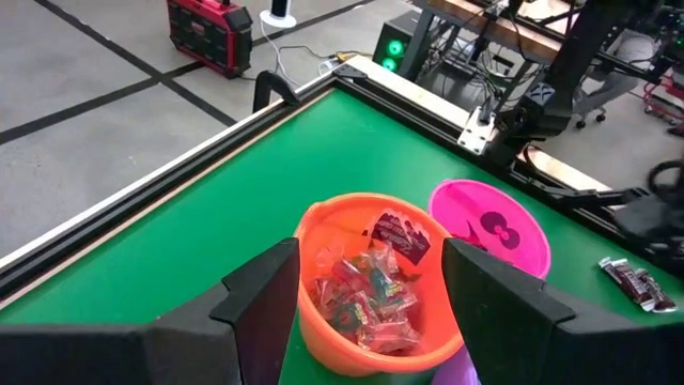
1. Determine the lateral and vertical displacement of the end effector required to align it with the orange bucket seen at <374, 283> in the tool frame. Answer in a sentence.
The gripper should go 19 millimeters right and 144 millimeters down.
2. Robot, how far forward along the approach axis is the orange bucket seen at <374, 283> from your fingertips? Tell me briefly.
About 196 millimeters along the axis.
